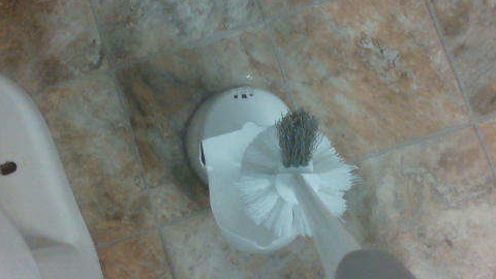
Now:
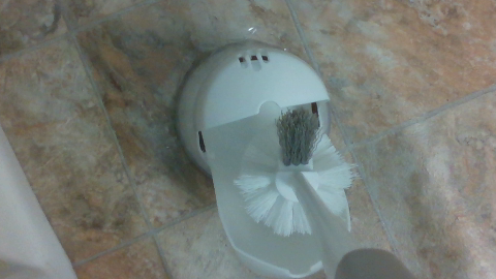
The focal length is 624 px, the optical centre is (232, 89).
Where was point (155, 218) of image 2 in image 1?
[162, 215]
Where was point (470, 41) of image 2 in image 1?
[416, 99]
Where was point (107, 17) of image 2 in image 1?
[140, 59]
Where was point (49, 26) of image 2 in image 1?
[95, 63]
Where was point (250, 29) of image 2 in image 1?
[248, 76]
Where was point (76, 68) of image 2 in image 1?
[113, 96]
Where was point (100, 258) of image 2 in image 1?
[117, 244]
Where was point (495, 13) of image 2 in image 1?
[436, 79]
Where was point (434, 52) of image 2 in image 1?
[387, 104]
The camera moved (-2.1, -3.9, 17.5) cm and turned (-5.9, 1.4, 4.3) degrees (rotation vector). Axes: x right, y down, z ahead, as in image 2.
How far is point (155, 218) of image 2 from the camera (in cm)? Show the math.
Same point in image 1: (162, 215)
Lens distortion: small
Without the rotation = (162, 215) rotated by (5.9, -1.4, -4.3) degrees = (155, 155)
Parallax in y = 155 - 218 = -63 px
Pixels from centre = 155 - 89 = 66 px
Depth = (focal length × move down - pixels from centre × move ahead) / parallax = (624 × (-3.9) - 66 × 17.5) / (-63) = (-2433.6 - 1155) / (-63) = -3588.6 / (-63) = 57.0 cm
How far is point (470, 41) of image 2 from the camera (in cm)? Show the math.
Same point in image 1: (416, 99)
Lens distortion: small
Without the rotation = (416, 99) rotated by (5.9, -1.4, -4.3) degrees = (398, 22)
Parallax in x = 398 - 470 = -72 px
Pixels from centre = 398 - 232 = 166 px
Depth = (focal length × move right - pixels from centre × move ahead) / parallax = (624 × (-2.1) - 166 × 17.5) / (-72) = (-1310.4 - 2905) / (-72) = -4215.4 / (-72) = 58.5 cm
